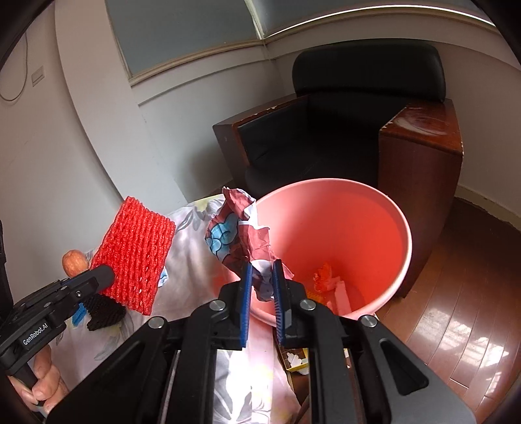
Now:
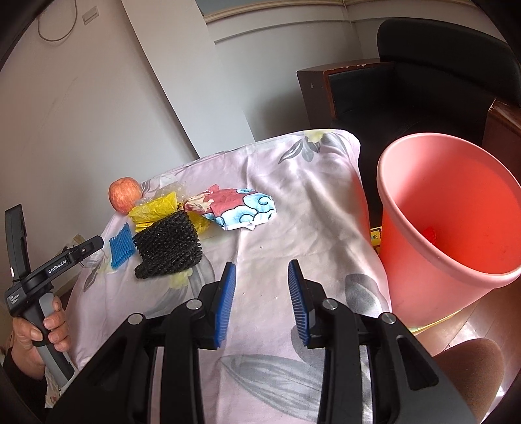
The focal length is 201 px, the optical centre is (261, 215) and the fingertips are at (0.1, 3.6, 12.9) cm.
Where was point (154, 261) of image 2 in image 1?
[98, 317]
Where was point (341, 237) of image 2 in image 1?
[200, 295]
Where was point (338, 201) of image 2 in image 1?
[205, 265]
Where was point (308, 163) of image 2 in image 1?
[195, 232]
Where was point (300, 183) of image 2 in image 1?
[183, 252]
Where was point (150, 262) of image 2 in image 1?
[96, 318]
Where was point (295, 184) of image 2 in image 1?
[181, 253]
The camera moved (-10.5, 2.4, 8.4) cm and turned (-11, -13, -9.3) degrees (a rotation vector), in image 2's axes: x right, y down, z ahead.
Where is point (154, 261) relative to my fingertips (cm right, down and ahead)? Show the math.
In image 1: (98, 317)
Lens distortion: too large to triangulate
Depth by eye ~ 21.6 cm
Right of the camera ~ -13.1 cm
Down from the camera ~ 5.6 cm
From the fingertips = (right, down, depth) - fingertips = (-13.1, 5.6, 21.6) - (0.1, 3.6, 12.9) = (-13.2, 2.0, 8.7) cm
Between the fingers? no
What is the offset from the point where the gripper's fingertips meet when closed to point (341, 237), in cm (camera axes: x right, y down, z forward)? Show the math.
In image 1: (200, 295)
Lens distortion: too large to triangulate
Depth by eye ~ 17.2 cm
Right of the camera ~ 7.3 cm
Down from the camera ~ 2.0 cm
From the fingertips = (right, down, depth) - fingertips = (7.3, 2.0, 17.2) - (0.1, 3.6, 12.9) = (7.2, -1.6, 4.3) cm
Between the fingers? no
